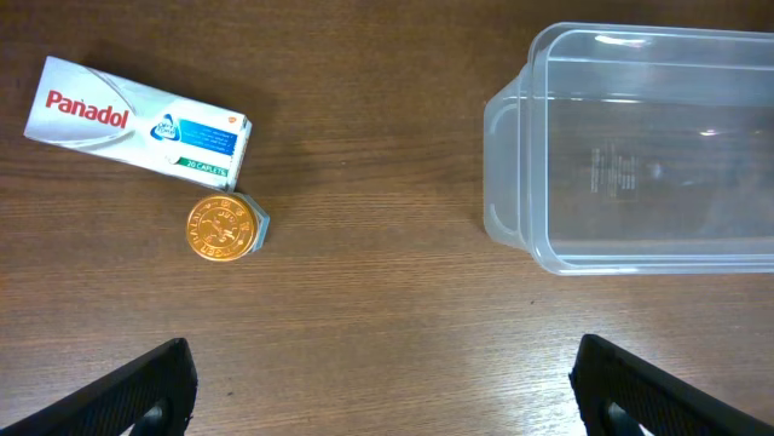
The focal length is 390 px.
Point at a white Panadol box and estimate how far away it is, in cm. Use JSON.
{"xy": [100, 115], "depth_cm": 23.8}
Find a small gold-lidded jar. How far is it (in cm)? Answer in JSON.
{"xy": [226, 225], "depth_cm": 22.5}
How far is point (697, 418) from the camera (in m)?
0.06
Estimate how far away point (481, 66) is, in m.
0.30
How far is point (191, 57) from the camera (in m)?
0.27
